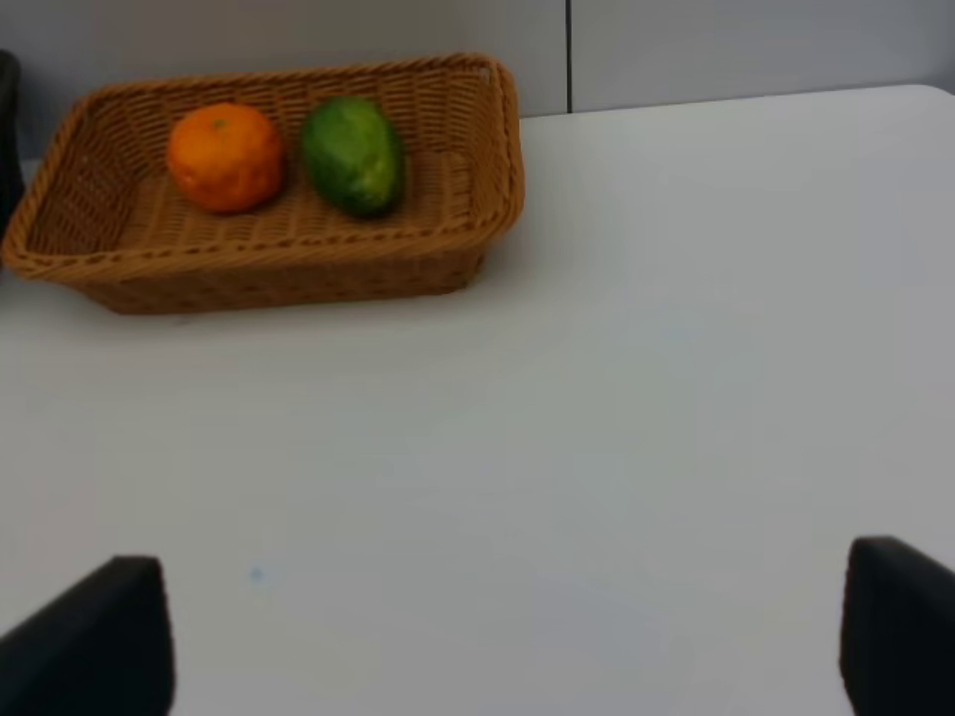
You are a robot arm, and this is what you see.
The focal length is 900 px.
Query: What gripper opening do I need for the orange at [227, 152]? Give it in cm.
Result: 7.3 centimeters
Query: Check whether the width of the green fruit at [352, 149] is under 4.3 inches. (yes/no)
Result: yes
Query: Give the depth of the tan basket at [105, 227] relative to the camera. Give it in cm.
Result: 58.7 centimeters
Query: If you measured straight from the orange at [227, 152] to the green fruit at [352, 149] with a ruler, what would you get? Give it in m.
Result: 0.081 meters
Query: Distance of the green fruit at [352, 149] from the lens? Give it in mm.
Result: 557 millimeters
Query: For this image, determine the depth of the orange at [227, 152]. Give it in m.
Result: 0.570 meters
